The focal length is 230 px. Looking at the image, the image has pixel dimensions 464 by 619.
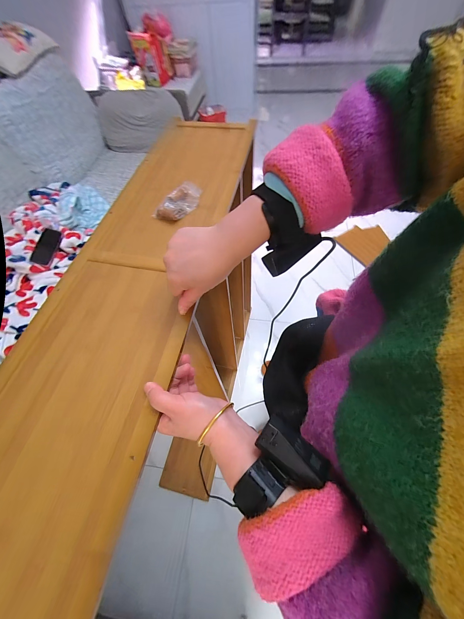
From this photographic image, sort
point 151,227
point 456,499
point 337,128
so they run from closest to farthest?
point 456,499
point 337,128
point 151,227

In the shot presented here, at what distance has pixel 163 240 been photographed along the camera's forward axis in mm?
411

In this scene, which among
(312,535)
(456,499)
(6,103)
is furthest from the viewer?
(6,103)

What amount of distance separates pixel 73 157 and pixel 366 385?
1.768 m

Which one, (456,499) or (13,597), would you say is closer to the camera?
(456,499)

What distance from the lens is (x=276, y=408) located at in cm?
34.4

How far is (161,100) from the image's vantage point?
4.653 feet

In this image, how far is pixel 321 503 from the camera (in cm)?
19.7

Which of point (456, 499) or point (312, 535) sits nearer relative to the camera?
point (456, 499)

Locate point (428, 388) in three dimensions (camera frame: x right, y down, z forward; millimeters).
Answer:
(135, 54, 161)

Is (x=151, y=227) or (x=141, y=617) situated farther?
(x=141, y=617)

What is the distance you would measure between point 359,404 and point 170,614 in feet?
3.484

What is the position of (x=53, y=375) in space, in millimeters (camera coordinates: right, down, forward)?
(-235, 87, 308)

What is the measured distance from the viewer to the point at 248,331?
1.428 meters

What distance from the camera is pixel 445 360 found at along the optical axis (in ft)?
0.499

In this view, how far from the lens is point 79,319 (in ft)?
1.123

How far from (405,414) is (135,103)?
77.41 inches

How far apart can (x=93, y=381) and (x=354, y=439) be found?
0.297 m

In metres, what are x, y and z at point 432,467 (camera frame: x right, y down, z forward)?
(0.121, 0.096, 0.142)

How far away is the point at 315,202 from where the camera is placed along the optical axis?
0.221 meters

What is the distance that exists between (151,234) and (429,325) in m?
0.405

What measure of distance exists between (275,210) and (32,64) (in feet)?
5.708

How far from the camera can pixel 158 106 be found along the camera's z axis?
1442 mm
